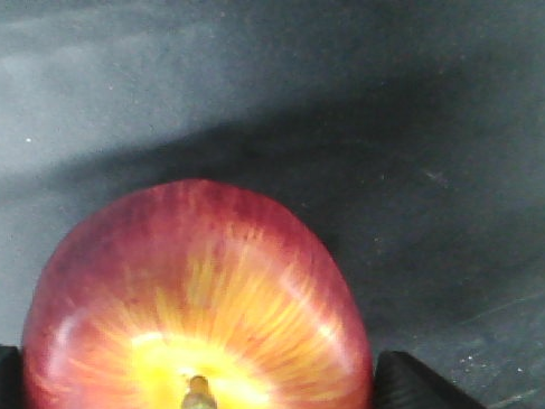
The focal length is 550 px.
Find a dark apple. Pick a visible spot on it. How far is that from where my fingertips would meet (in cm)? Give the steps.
Where the fingertips would meet: at (205, 389), depth ≈ 12.0 cm
Dark apple: at (198, 364), depth ≈ 10.3 cm
Forward = object depth − fingertip depth = 10.3 − 12.0 = -1.7 cm
Right of the fingertips ≈ -0.1 cm
Down from the fingertips ≈ -0.9 cm
Straight-line distance = √(forward² + right² + down²) = √((-1.7)² + (-0.1)² + (-0.9)²) = 1.9 cm
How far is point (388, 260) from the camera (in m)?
0.172
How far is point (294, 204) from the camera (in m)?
0.165
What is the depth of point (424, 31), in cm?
16.1
